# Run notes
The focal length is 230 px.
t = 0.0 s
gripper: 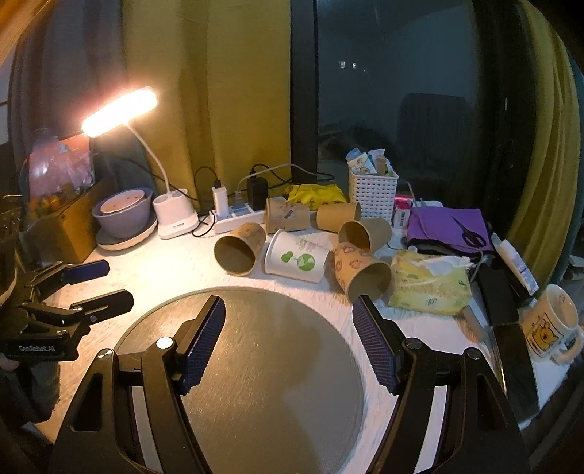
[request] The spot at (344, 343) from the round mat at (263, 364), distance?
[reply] 9.7 cm
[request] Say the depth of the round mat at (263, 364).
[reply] 22.1 cm
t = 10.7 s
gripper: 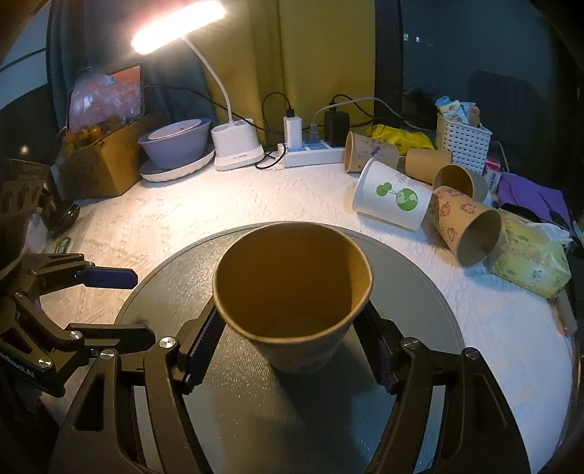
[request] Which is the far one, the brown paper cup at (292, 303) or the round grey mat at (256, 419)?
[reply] the brown paper cup
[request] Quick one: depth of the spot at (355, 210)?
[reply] 25.8 cm
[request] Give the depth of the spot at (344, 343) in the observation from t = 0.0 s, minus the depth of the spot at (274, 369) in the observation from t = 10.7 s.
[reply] 10.2 cm
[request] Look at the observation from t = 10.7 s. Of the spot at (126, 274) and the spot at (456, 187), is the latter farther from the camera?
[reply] yes
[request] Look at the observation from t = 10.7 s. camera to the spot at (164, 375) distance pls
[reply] 5.5 cm
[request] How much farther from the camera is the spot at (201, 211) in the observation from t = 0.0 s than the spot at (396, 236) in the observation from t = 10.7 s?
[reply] 28.3 cm
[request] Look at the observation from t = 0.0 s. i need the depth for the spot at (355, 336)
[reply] 24.9 cm
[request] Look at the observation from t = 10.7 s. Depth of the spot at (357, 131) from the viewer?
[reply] 42.0 cm
